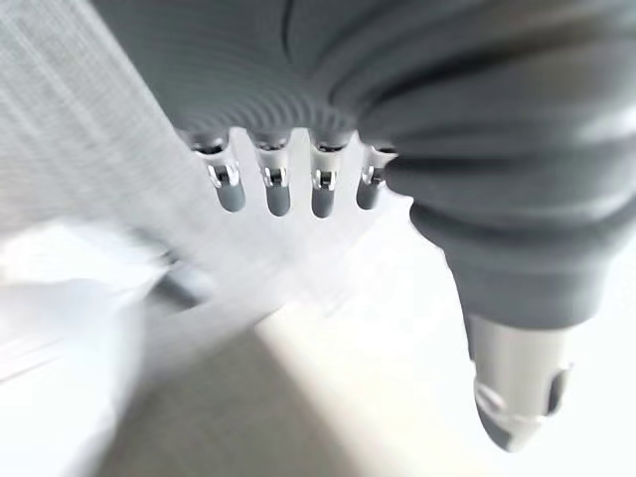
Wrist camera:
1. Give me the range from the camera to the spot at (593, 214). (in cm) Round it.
5 cm
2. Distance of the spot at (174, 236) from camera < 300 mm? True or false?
false
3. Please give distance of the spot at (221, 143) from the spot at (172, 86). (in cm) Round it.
5 cm
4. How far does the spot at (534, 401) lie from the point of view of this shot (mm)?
80 mm
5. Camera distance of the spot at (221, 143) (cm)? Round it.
13 cm
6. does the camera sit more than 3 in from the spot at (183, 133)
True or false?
true
